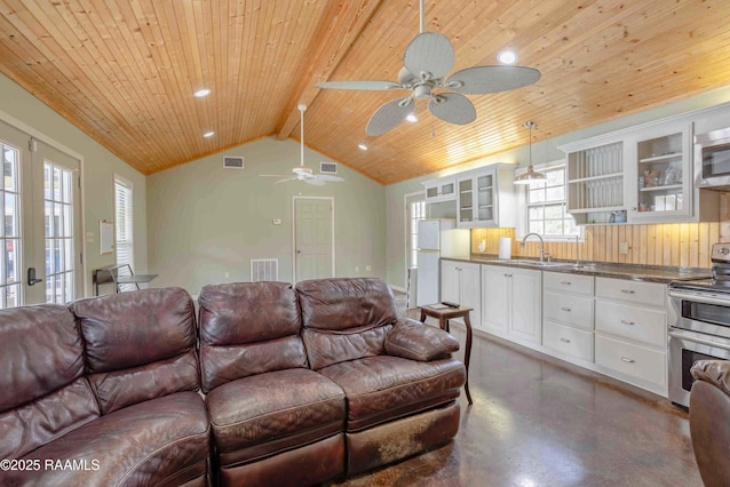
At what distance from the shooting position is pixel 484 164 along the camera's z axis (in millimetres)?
5611

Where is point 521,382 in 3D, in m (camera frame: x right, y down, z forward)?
(1.42, 1.27, 3.22)

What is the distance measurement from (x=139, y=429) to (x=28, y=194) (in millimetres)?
2411

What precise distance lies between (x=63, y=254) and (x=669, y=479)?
497cm

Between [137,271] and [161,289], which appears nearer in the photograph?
[161,289]

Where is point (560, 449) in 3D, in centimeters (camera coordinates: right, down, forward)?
(122, 129, 220)

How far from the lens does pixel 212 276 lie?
738 cm

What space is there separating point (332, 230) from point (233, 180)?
94.2 inches

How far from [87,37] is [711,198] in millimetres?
4986

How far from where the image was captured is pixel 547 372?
3.44 metres

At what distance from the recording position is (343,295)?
2714mm

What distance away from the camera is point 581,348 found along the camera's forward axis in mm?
3491

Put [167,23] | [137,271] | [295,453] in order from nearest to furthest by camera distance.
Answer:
[295,453], [167,23], [137,271]

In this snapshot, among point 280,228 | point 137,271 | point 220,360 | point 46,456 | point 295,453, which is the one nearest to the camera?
point 46,456

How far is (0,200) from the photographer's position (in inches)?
97.4

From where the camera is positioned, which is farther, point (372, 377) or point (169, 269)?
point (169, 269)

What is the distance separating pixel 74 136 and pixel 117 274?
1.90 m

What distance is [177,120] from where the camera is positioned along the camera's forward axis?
4.74 m

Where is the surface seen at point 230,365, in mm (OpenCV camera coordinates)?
(-840, 762, 2210)

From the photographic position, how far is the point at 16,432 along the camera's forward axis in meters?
1.49

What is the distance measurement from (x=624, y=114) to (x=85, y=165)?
5.86 m

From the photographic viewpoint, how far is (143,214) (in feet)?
21.9
